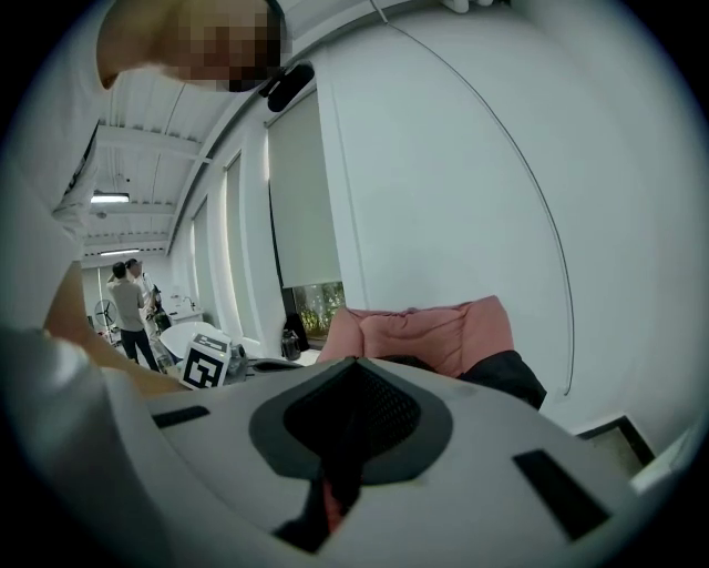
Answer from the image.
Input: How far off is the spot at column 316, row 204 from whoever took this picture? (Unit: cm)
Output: Around 100 cm.
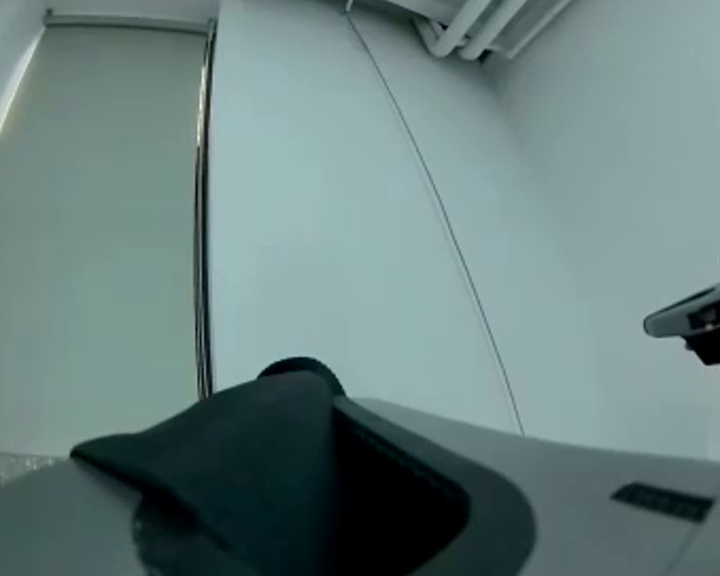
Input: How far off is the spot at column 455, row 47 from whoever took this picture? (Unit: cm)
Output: Around 137 cm.
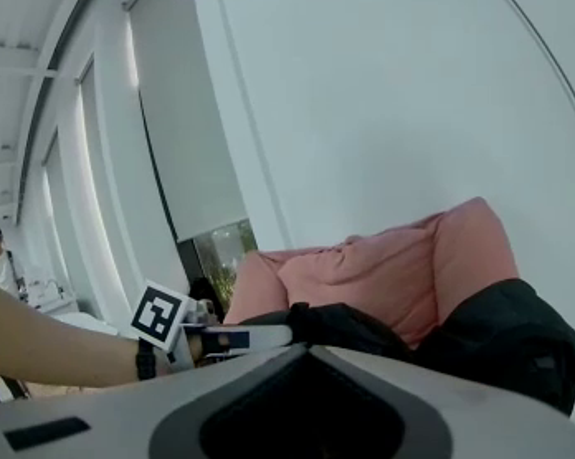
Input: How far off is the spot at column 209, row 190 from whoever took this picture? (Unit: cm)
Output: Around 109 cm.
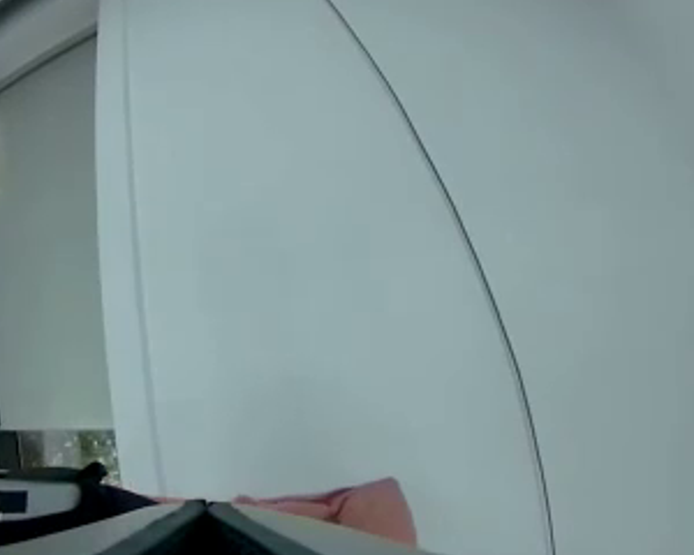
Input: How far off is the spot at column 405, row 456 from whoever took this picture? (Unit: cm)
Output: Around 62 cm.
